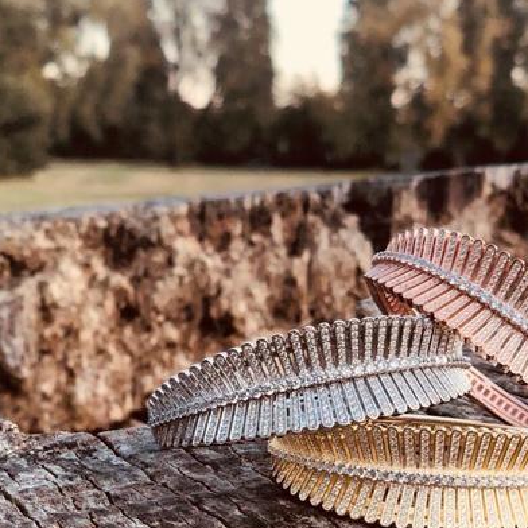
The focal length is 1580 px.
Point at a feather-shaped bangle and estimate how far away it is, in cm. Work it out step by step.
Pixel: (313, 381)
Opposite edges: (150, 412), (461, 352)
Size in the image = sqrt((461 - 150)^2 + (412 - 352)^2) = 317 px
Actual size: about 6.3 cm
Depth = focal length * actual size / size in the image = 1580 * 6.3 / 317 = 31.4 cm
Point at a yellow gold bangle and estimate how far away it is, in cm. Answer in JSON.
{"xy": [435, 473], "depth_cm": 30.3}
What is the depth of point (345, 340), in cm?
31.2
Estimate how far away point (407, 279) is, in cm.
32.6
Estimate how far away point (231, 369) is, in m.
0.316
